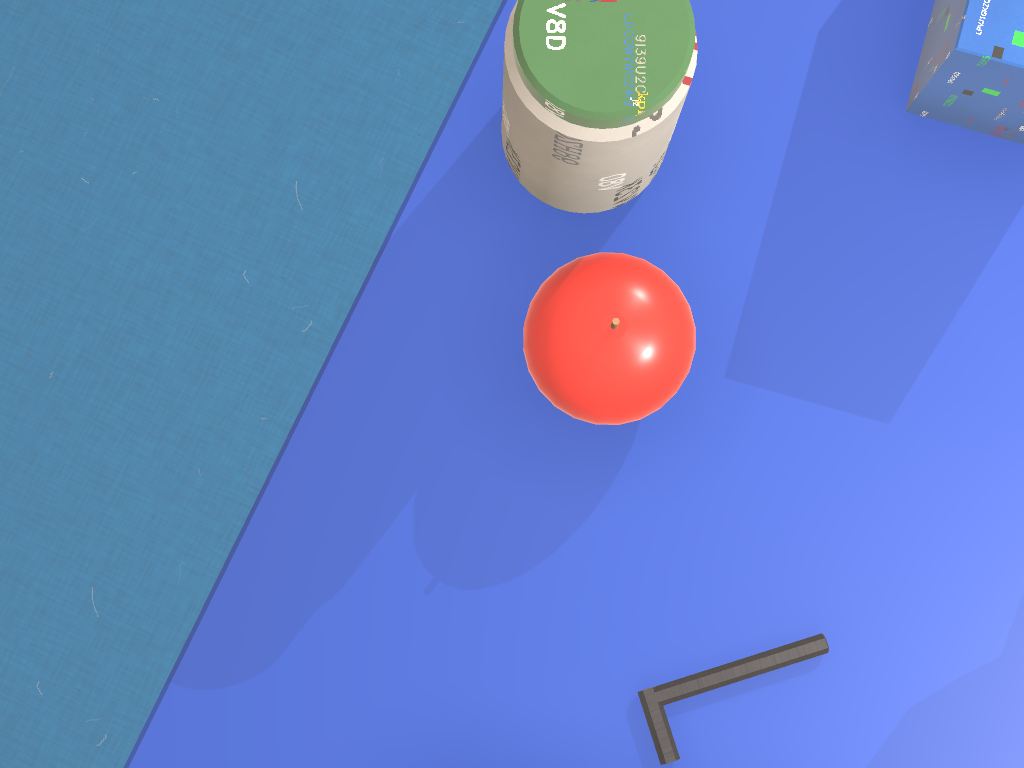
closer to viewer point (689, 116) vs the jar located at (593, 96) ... the jar located at (593, 96)
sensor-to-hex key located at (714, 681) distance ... 75 cm
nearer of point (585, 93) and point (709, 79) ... point (585, 93)
